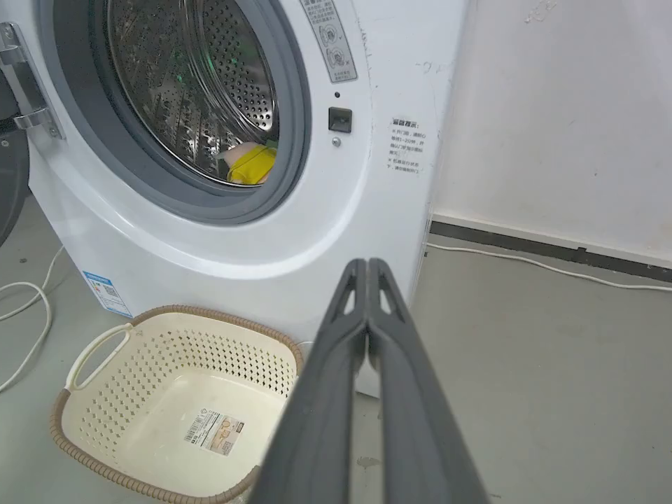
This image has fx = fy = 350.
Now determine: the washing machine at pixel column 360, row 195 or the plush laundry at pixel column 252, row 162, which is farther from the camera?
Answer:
plush laundry
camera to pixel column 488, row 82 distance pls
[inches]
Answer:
27.5
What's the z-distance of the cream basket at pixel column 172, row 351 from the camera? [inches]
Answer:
24.4
